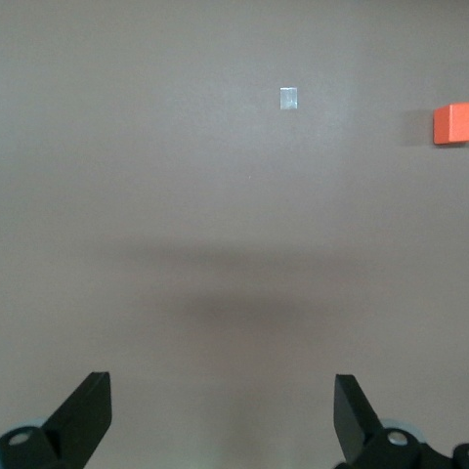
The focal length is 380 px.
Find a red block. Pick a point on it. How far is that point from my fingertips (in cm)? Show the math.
Where the fingertips would meet: pixel (224, 381), depth ≈ 16.4 cm
Red block: pixel (458, 121), depth ≈ 51.1 cm
Ahead = object depth - fingertip depth = 51.1 - 16.4 = 34.7 cm
Right of the fingertips ≈ 29.7 cm
Down from the fingertips ≈ -22.2 cm
Straight-line distance = sqrt(ahead^2 + right^2 + down^2) = sqrt(34.7^2 + 29.7^2 + (-22.2)^2) = 50.8 cm
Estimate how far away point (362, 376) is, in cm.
61.9
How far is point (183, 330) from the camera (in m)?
0.615
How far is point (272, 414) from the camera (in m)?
0.636
